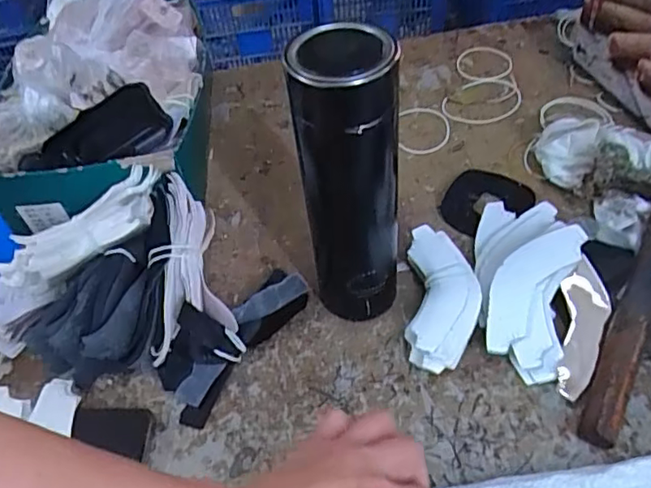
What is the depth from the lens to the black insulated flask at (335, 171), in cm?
39.7
